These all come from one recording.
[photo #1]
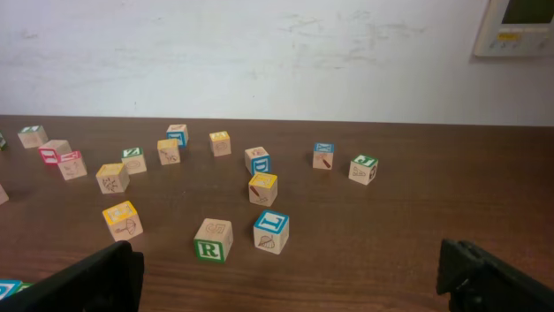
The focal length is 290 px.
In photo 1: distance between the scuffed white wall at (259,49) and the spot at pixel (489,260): 21.5 in
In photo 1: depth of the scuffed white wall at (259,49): 22.0 in
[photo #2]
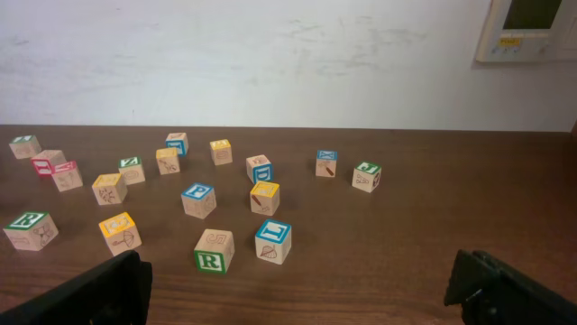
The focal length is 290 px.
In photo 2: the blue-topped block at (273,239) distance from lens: 11.7 in
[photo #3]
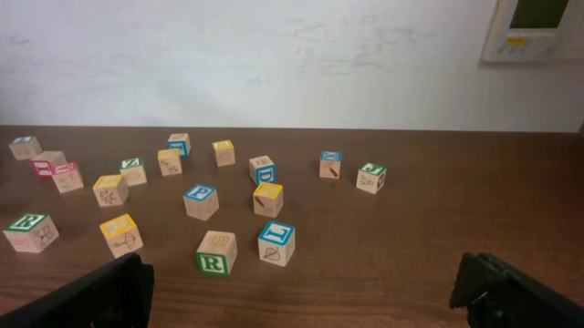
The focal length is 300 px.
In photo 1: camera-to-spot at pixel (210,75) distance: 23.2 in
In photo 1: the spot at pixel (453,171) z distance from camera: 18.0 in
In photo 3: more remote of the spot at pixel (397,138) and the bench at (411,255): the spot at pixel (397,138)
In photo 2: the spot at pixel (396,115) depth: 24.0 in
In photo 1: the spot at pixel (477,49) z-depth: 20.7 in
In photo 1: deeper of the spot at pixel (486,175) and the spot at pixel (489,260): the spot at pixel (486,175)
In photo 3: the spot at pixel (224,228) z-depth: 14.2 in
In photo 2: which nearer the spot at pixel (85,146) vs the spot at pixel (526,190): the spot at pixel (526,190)
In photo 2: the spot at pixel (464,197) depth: 16.3 in
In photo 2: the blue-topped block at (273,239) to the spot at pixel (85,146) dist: 18.3 in
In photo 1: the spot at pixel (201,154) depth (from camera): 19.7 in
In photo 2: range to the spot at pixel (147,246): 13.1 in
